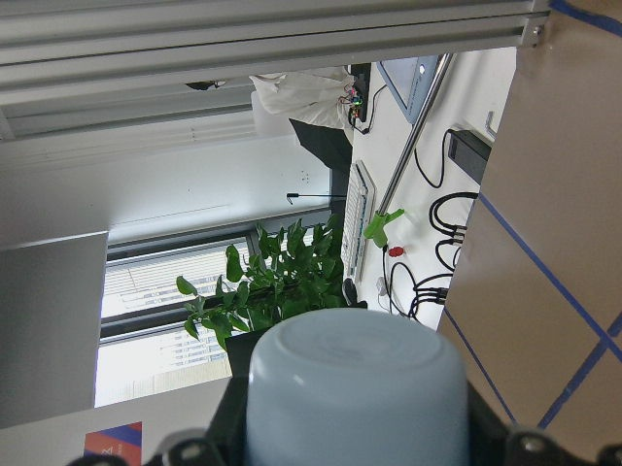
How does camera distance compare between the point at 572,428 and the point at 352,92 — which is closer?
the point at 572,428

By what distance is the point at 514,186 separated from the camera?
0.528 m

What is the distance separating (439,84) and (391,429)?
69.8 cm

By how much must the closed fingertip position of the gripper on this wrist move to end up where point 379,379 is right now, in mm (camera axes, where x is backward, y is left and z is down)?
(58, -3, -25)

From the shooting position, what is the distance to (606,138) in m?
0.393

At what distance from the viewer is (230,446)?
115mm

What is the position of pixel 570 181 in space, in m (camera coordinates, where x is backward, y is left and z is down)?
(-0.443, -0.253, -0.051)

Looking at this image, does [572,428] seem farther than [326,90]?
No

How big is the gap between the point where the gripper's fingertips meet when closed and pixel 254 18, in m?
0.308

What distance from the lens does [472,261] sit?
64.8 cm

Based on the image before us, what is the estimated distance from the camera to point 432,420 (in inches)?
4.09

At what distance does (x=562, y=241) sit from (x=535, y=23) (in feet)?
0.711

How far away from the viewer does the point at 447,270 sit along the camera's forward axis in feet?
2.900

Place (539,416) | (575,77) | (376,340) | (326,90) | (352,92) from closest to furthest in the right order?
(376,340)
(575,77)
(539,416)
(352,92)
(326,90)

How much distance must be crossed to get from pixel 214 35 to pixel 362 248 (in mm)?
1073

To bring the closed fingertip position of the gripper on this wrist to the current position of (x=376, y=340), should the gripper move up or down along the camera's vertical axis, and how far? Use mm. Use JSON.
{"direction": "up", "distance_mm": 29}

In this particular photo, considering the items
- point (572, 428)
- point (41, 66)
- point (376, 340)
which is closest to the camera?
point (376, 340)

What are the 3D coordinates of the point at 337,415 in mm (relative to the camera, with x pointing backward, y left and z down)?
(-99, -5, 40)

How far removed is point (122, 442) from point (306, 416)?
270.2cm

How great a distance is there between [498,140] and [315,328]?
1.610ft

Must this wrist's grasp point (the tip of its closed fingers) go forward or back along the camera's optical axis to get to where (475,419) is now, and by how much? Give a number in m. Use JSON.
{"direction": "back", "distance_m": 0.037}

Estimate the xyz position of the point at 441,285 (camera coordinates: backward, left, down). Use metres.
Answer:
(-0.850, -0.242, 0.100)

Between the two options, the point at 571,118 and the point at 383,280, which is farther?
the point at 383,280

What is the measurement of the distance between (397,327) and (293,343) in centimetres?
3.1

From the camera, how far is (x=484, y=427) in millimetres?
117

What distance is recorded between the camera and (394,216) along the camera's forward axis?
1.036 m

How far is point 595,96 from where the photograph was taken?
39.7cm
